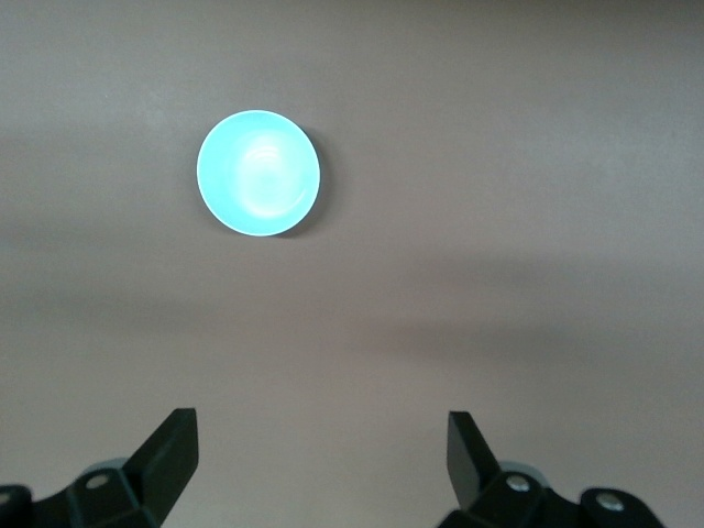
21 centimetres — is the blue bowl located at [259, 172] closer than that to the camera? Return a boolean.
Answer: False
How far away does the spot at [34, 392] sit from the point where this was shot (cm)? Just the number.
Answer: 50.1
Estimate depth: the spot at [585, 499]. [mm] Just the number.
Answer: 98
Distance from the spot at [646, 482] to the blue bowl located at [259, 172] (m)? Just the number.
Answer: 0.579
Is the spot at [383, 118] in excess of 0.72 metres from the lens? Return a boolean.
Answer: False
